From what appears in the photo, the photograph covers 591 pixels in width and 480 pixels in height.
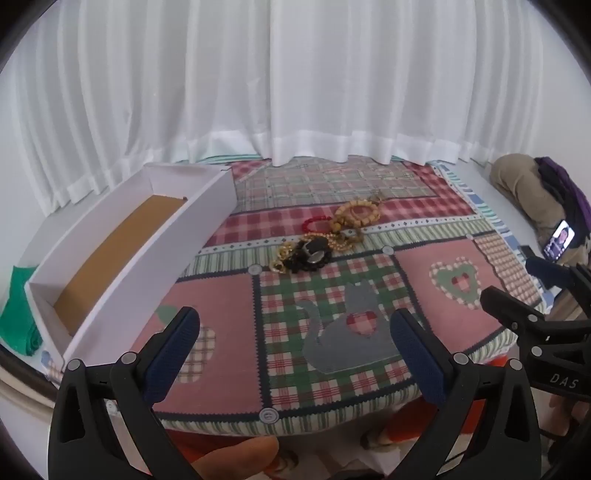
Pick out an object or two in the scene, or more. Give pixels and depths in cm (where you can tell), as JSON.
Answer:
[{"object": "red bead bracelet", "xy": [316, 222]}, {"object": "long white box", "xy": [122, 266]}, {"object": "tan bead necklace", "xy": [360, 213]}, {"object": "patchwork checked cloth", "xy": [369, 295], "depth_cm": 33.7}]

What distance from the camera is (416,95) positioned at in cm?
54.3

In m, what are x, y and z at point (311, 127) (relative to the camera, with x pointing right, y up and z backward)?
(0.055, 0.359, -0.631)

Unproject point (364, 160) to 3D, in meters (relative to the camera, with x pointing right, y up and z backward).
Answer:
(0.227, 0.270, -0.676)

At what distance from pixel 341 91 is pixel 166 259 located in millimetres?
605

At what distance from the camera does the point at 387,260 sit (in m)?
0.385

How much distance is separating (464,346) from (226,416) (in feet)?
1.153

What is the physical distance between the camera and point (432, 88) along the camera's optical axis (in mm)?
502

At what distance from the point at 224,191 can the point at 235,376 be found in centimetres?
34.5

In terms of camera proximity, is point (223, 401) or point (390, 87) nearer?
point (223, 401)

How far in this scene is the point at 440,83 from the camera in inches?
19.08

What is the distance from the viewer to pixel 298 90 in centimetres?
54.1

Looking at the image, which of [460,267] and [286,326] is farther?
[460,267]

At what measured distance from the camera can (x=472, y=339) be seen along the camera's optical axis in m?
0.256

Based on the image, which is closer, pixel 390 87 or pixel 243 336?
pixel 243 336

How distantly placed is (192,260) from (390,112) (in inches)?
26.00

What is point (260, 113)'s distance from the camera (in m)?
0.593

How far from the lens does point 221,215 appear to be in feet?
1.509
